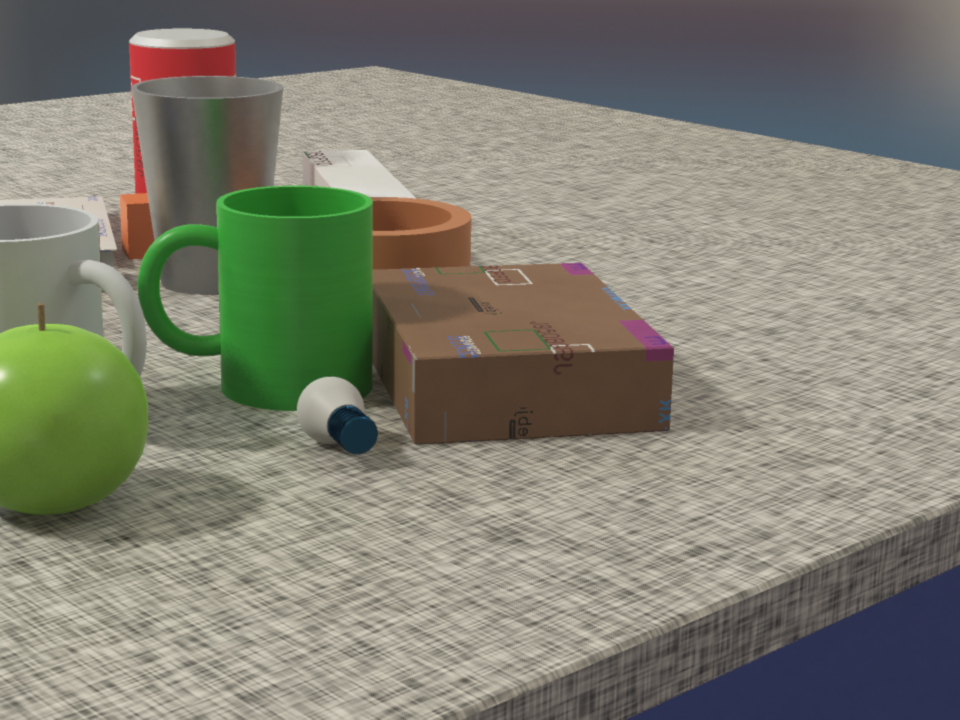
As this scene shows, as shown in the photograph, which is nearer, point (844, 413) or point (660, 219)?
point (844, 413)

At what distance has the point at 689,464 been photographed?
75.7 centimetres

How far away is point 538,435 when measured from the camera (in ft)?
2.572

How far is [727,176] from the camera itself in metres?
1.355

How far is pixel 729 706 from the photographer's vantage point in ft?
7.536

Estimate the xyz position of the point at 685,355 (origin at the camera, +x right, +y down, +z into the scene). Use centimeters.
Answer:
(10.4, -0.2, 90.8)

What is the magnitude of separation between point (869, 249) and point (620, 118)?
1.643 ft

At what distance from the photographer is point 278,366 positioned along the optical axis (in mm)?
808

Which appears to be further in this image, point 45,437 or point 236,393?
point 236,393

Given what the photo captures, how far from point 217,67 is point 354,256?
360 mm

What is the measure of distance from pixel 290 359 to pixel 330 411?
0.209 feet

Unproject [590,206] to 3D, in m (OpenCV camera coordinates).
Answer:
(0.076, -0.106, 1.244)

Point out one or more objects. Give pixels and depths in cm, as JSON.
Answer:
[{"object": "mug", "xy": [278, 291], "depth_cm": 79.8}, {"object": "bulb", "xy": [336, 415], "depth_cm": 74.9}]

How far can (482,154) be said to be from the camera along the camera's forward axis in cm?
142.3

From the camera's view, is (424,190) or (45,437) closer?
(45,437)

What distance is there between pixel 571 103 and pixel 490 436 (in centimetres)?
94.1

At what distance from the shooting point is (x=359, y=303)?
81.8cm

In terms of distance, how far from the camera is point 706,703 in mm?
2304
